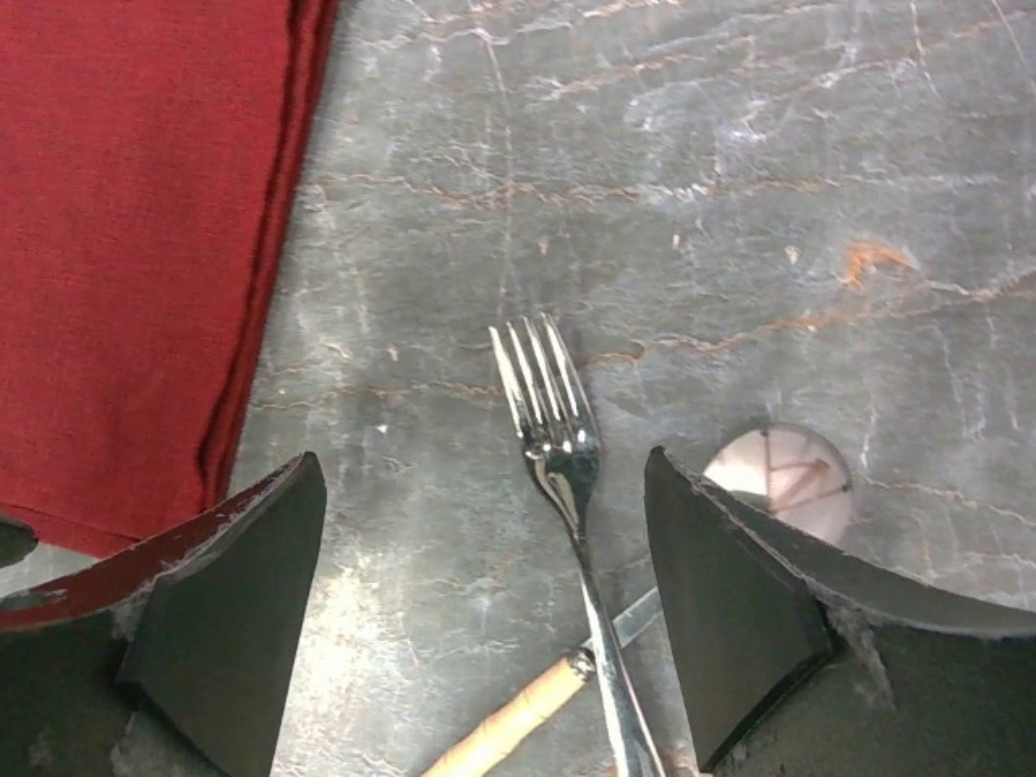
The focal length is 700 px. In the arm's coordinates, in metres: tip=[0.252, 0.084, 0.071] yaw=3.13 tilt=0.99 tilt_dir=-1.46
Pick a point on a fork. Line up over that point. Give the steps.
Fork: pixel (547, 403)
Going straight down, the gripper lands at: (524, 465)
Error right in the image ≈ 0.007 m
Error up in the image ≈ 0.018 m
Image right, in the arm's axes = (cos(yaw), sin(yaw)) = (cos(3.13), sin(3.13)) = (-1.000, 0.012)
Image up, in the arm's axes = (-sin(yaw), cos(yaw)) = (-0.012, -1.000)
Move = error right × image right + error up × image up = 0.007 × (-1.000, 0.012) + 0.018 × (-0.012, -1.000) = (-0.007, -0.018) m
Goal = tip + move = (0.252, 0.084) + (-0.007, -0.018) = (0.245, 0.066) m
Length of the move = √((-0.007)² + (-0.018)²) = 0.019 m
Lined up before moving (within 0.02 m)? 0.019 < 0.02, so yes
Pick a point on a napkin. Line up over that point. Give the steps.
Napkin: pixel (57, 144)
Going straight down, the gripper lands at: (524, 465)
Error right in the image ≈ -0.167 m
Error up in the image ≈ 0.113 m
Image right, in the arm's axes = (cos(yaw), sin(yaw)) = (cos(3.13), sin(3.13)) = (-1.000, 0.012)
Image up, in the arm's axes = (-sin(yaw), cos(yaw)) = (-0.012, -1.000)
Move = error right × image right + error up × image up = -0.167 × (-1.000, 0.012) + 0.113 × (-0.012, -1.000) = (0.166, -0.115) m
Goal = tip + move = (0.252, 0.084) + (0.166, -0.115) = (0.418, -0.031) m
Length of the move = √(0.166² + (-0.115)²) = 0.202 m
Lined up before moving (within 0.02 m)? 0.202 ≥ 0.02, so no
